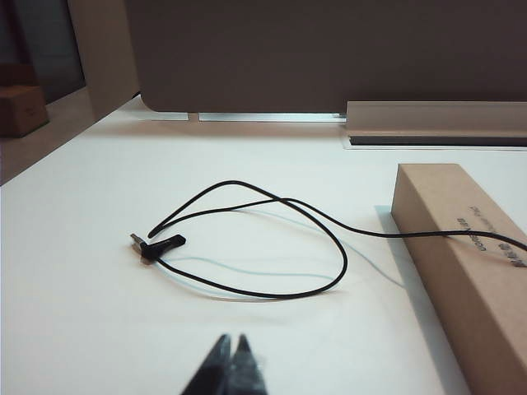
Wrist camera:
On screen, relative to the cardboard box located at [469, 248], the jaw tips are lower.
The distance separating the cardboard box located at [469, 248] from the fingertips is 248 mm.
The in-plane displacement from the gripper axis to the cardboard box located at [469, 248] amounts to 158 mm to the right and 91 mm down.
